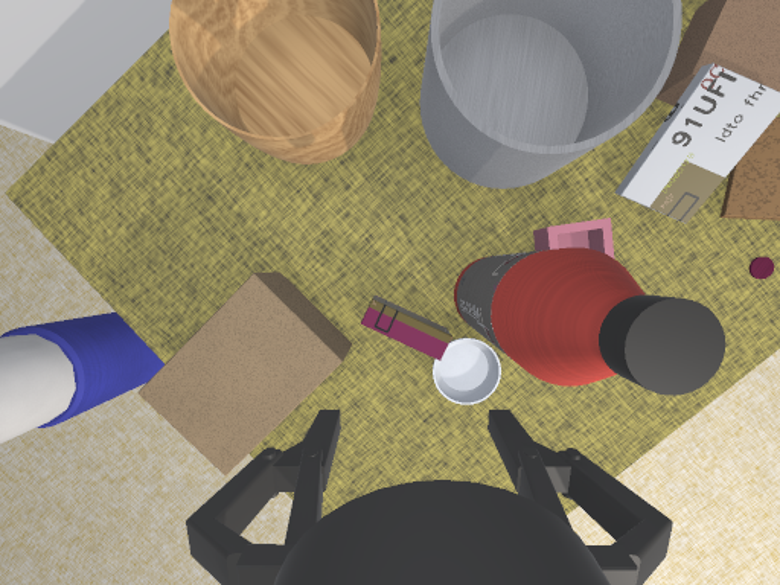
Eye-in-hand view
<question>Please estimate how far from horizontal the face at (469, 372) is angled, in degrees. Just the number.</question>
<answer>0</answer>
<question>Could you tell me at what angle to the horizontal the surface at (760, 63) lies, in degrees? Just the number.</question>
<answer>0</answer>
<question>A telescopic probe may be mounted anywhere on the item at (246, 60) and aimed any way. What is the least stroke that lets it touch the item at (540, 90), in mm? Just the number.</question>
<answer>30</answer>
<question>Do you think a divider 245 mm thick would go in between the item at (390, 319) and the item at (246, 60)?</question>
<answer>no</answer>
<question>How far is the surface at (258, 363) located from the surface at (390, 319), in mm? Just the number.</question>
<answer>103</answer>
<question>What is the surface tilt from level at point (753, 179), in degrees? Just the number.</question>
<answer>27</answer>
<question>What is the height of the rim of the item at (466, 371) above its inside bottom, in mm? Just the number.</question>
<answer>13</answer>
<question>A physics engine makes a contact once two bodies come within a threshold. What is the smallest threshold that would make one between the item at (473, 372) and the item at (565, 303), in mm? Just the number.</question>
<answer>7</answer>
